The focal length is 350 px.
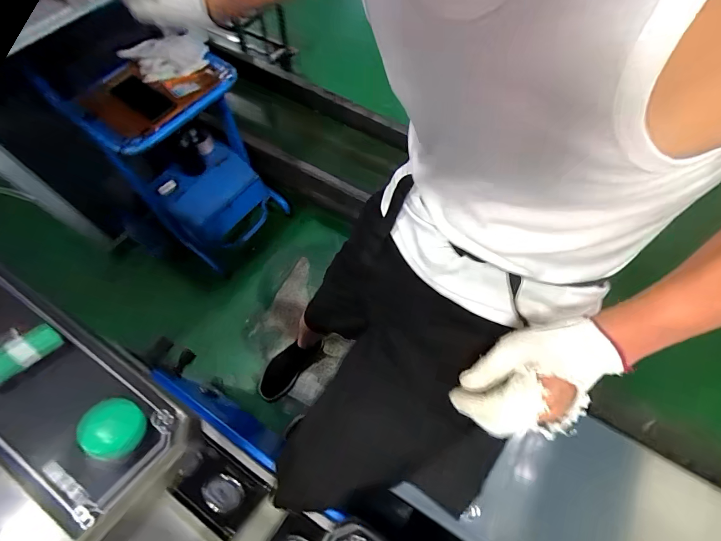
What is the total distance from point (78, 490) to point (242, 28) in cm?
189.5

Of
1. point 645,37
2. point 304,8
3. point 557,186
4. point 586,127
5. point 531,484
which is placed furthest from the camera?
point 304,8

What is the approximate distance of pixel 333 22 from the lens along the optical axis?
2162 mm

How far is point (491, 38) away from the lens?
0.178 m

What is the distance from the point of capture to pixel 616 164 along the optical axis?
0.650 ft

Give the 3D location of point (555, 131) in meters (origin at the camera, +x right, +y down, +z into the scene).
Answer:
(0.110, -0.078, 0.199)

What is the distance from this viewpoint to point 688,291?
11.74 inches

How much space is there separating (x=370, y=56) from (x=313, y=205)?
4.684 ft

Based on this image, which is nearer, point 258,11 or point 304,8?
point 258,11

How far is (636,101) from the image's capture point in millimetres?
157

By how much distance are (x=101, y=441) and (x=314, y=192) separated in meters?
1.404

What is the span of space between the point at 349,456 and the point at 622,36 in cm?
44.8

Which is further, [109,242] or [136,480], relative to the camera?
[109,242]

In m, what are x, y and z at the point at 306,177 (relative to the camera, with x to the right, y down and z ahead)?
(-0.242, -0.418, 1.595)

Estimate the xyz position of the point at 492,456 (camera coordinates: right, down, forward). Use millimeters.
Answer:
(187, 262, 501)

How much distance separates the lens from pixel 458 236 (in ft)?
1.327

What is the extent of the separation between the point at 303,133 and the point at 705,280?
70.10 inches

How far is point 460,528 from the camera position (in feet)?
1.543

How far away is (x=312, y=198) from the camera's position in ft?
5.177

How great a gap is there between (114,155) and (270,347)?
789 mm

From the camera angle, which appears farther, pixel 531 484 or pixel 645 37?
pixel 531 484

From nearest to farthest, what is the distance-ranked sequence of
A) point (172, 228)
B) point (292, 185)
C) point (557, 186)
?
point (557, 186) → point (172, 228) → point (292, 185)

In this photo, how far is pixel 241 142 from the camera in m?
1.339
